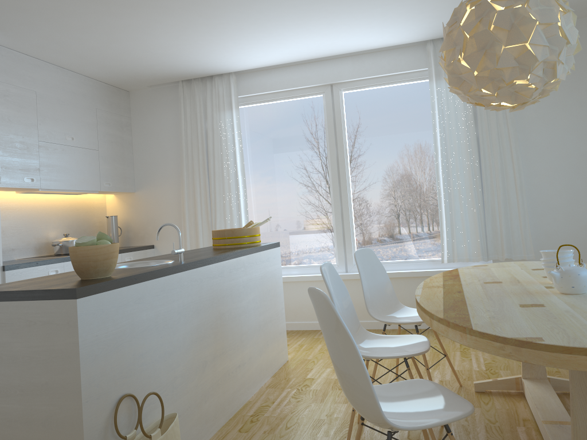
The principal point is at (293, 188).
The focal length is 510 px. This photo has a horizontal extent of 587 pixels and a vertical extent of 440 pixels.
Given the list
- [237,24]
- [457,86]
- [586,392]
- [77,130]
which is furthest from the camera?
[77,130]

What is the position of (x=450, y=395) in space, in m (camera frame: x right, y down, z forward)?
(0.56, 0.74, 1.81)

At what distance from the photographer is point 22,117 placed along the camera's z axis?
167 inches

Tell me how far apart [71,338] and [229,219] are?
345cm

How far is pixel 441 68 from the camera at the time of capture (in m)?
4.78

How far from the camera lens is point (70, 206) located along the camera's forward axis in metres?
5.25

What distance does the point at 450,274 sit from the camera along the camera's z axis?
3.09 m

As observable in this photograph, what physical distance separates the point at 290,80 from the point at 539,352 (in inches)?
163

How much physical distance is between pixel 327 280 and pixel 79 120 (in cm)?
345

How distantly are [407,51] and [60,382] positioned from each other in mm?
4167

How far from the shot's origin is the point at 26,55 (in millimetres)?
4340

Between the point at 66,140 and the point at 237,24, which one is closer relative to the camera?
the point at 237,24

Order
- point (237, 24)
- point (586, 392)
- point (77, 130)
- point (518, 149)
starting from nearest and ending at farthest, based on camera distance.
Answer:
point (586, 392) < point (237, 24) < point (518, 149) < point (77, 130)

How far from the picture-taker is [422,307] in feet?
7.11

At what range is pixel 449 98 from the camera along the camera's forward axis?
4713 mm

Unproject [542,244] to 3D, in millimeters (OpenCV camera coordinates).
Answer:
(2216, 503, 4524)

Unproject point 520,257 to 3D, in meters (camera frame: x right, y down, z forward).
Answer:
(2.01, 0.62, 4.49)

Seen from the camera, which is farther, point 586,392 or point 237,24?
point 237,24

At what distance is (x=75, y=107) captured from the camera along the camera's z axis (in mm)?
4889

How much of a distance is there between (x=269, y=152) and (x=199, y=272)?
9.05 ft

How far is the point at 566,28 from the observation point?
7.60ft

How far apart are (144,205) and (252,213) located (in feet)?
4.12
